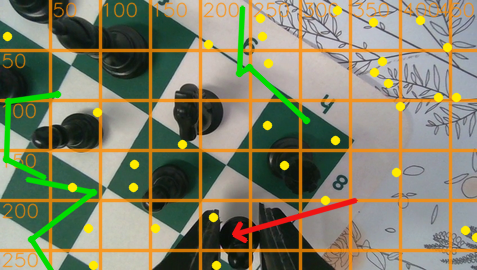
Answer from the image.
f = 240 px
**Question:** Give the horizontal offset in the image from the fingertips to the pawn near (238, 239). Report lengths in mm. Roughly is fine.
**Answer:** left by 2 millimeters

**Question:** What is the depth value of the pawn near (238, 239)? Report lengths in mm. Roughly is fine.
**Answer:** 88 millimeters

